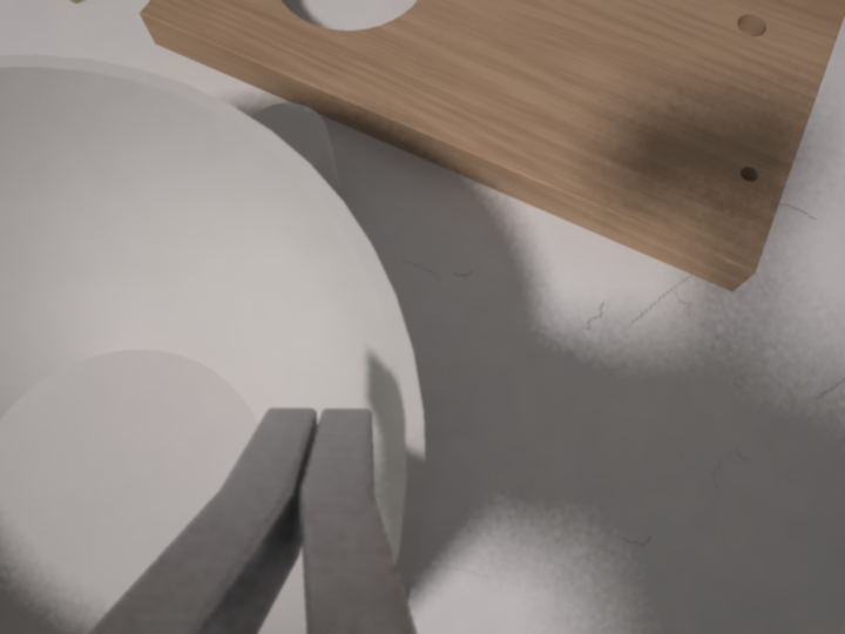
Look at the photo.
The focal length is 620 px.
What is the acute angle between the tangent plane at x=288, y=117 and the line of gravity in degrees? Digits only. 90
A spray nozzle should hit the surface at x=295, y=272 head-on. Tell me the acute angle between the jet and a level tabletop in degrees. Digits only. 27
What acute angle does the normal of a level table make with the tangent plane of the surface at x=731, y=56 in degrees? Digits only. 90
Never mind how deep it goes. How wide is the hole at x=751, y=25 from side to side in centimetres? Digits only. 1
